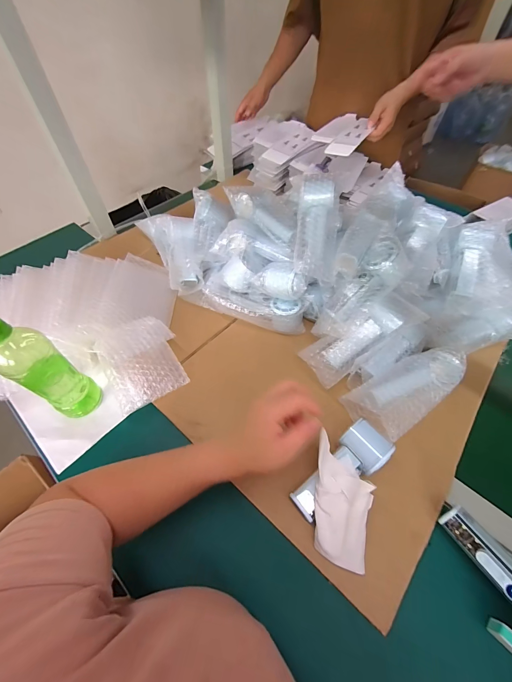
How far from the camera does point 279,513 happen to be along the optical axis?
36.8 centimetres

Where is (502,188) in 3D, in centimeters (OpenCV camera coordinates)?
(125.7, -77.7, 141.6)

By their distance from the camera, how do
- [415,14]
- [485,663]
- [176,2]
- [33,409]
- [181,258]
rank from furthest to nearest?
[176,2] → [415,14] → [181,258] → [33,409] → [485,663]

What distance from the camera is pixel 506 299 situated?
473 mm

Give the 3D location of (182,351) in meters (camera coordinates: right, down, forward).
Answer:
(-0.135, 0.020, 0.513)

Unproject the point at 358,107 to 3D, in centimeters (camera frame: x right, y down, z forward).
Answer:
(31.9, -72.5, 86.3)

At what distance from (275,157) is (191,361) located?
2.153 feet

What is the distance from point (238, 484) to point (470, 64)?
917mm

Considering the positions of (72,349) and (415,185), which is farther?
(415,185)

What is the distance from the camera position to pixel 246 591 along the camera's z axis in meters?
0.324

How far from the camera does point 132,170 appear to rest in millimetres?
1464

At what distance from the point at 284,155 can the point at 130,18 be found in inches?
39.44

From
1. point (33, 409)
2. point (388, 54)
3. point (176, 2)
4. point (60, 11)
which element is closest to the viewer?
point (33, 409)

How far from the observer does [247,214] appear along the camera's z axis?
21.44 inches

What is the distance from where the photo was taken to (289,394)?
330mm

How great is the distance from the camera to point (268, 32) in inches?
58.51

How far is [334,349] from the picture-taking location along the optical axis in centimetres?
43.5

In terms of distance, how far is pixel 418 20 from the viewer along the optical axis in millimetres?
680

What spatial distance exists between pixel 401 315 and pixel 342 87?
0.847m

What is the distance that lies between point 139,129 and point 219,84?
0.936 meters

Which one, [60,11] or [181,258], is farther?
[60,11]

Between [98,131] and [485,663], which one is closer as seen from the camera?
[485,663]

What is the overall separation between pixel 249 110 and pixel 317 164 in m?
0.419
